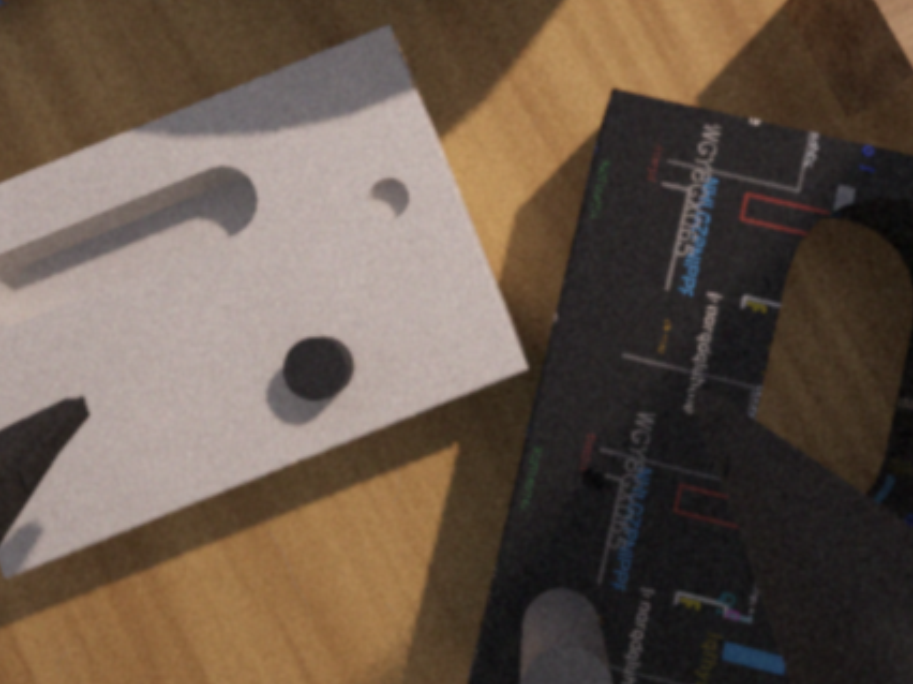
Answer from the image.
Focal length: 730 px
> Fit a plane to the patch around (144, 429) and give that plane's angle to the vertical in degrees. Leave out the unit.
90
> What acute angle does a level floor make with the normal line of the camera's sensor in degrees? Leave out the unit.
84
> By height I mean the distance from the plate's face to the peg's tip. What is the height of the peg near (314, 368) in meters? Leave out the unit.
0.007
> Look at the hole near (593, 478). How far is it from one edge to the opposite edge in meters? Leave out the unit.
0.005
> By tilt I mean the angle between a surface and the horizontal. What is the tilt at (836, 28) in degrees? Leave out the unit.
90
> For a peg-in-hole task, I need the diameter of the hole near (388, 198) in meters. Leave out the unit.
0.009
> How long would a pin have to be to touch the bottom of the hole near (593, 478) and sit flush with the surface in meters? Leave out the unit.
0.004
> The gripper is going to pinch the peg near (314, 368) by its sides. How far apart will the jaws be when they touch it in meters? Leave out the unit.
0.013
